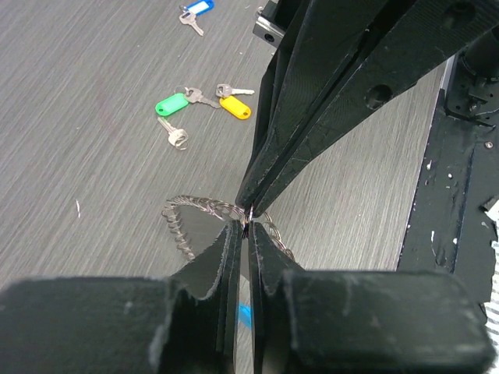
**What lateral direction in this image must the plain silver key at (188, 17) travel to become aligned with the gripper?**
right

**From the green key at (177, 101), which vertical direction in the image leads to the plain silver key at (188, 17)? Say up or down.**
up

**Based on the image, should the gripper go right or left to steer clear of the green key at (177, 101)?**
right

